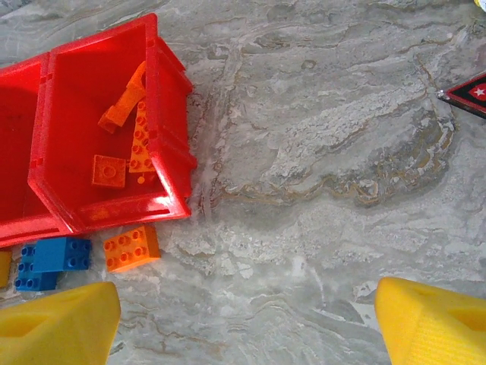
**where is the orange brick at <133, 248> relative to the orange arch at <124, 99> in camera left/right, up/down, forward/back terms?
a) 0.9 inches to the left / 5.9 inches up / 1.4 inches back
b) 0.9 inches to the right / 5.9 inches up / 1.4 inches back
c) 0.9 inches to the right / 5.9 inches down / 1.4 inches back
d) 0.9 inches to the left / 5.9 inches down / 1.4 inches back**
c

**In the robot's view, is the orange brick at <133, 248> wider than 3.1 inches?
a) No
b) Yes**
a

